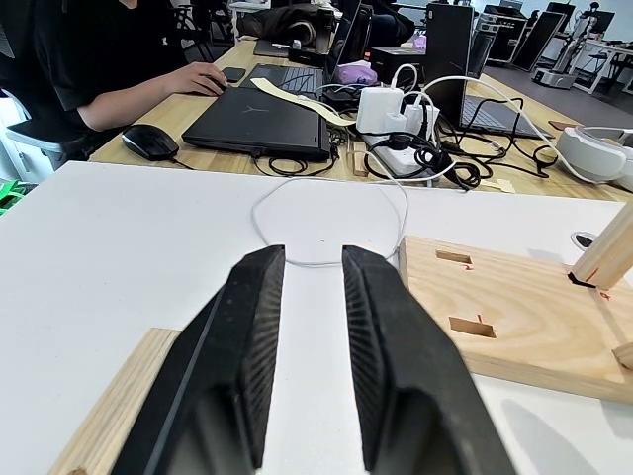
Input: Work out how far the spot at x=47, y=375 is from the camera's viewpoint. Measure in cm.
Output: 21.4 centimetres
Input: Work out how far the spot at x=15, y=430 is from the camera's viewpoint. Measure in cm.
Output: 18.6 centimetres
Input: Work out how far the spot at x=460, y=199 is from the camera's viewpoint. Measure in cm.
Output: 45.7 centimetres
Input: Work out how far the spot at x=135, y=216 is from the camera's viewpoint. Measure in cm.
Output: 35.7 centimetres
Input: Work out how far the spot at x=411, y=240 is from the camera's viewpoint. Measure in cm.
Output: 33.1 centimetres
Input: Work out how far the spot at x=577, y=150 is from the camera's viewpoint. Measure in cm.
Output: 55.6 centimetres
